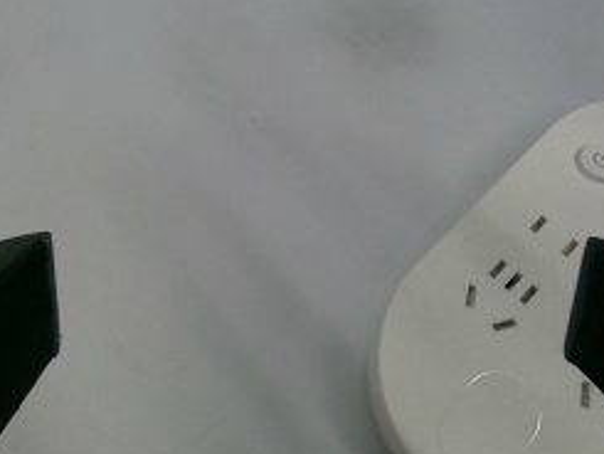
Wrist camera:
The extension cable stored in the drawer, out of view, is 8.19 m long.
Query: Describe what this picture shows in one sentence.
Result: A white power strip with socket slots and a round button lies on a pale, smooth surface, with two dark gripper fingers showing at the left and right edges.
Query: In this picture, how far from the camera is the point at [45, 403] in cm?
Result: 19.8
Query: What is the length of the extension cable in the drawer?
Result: 8.19 m
Query: Depth-wise, the point at [60, 173] or the point at [38, 405]: which comes first?
Result: point at [38, 405]
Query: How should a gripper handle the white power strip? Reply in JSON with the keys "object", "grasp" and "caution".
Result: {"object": "white power strip", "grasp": "close the fingers on opposite outer sides of the casing", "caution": "keep the fingertips out of the socket slots and avoid pressing the button"}
Query: For my depth test, please say which of the point at [378, 435] and the point at [181, 67] is the farther object.
Result: point at [181, 67]
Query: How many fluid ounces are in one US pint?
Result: 16 fluid ounces
Query: What is the distance between the power button located at [602, 161] and the point at [60, 173], measured point to point in cm?
Result: 22.3
